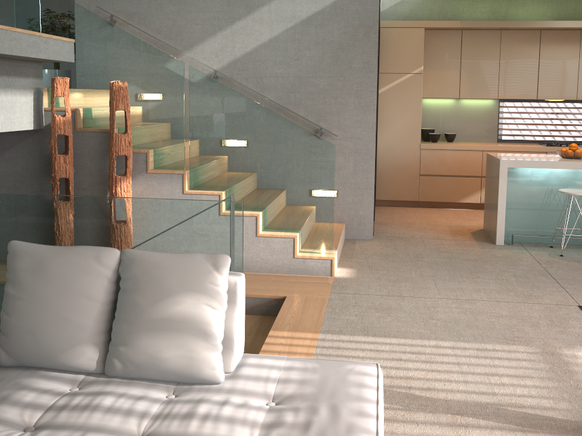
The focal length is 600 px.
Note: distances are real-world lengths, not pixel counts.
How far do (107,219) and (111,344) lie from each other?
87 cm

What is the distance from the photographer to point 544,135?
8631mm

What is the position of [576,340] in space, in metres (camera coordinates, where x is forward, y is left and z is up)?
(3.83, -1.81, -0.77)

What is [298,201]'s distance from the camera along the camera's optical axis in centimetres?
514

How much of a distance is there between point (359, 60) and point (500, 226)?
227 centimetres

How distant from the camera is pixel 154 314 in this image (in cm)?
239

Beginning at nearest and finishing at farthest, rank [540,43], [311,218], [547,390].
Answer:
[547,390] < [311,218] < [540,43]

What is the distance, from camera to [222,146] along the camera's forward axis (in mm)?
5145

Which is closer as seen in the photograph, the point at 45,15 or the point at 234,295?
the point at 234,295

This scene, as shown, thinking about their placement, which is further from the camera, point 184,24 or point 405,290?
point 184,24

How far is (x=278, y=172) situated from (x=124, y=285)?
2783mm

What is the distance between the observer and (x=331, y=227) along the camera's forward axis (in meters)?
5.14

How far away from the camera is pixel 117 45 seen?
16.8ft

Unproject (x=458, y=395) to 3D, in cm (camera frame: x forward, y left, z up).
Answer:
(313, -85, -90)

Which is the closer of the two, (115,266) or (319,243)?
(115,266)

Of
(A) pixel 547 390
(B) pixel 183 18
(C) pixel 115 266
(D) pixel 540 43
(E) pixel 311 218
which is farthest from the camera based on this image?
(D) pixel 540 43

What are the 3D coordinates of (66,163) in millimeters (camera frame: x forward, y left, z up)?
(5098, 1890, 461)

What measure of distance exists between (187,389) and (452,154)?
6501 mm

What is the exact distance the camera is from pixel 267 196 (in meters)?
5.17

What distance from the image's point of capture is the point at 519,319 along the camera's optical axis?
4187 millimetres

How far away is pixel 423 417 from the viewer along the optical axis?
9.60ft

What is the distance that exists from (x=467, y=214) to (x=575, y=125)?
2320 millimetres

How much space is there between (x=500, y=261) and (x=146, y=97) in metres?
3.57
